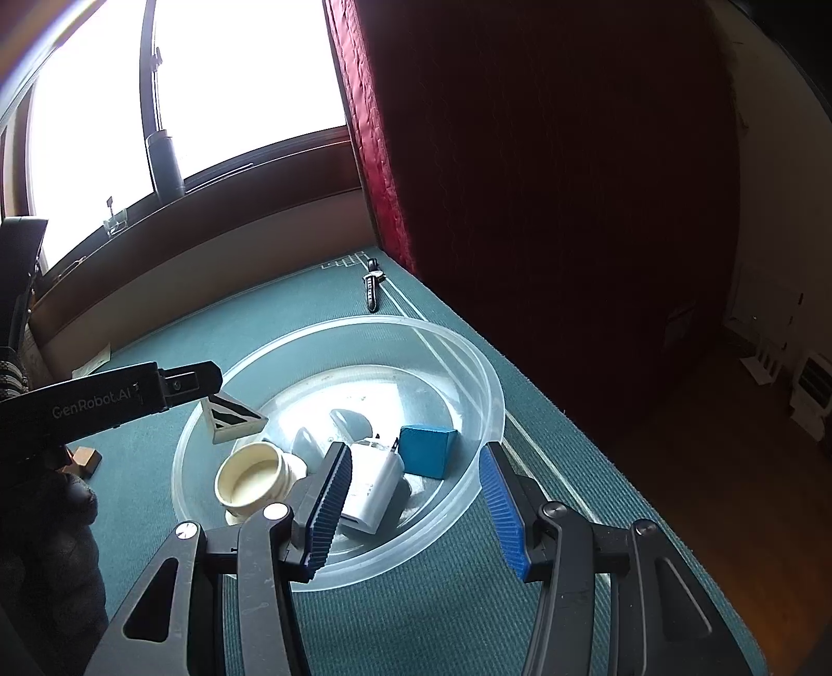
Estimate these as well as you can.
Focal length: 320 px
Question: If you tore the picture into two strips with a vertical tear separating the cream round cup from the blue cube at [423, 444], which strip would the blue cube at [423, 444] be on, the right or left strip?
Answer: Right.

Question: Answer false or true: the cream round cup is to the left of the blue cube at [423, 444].
Answer: True.

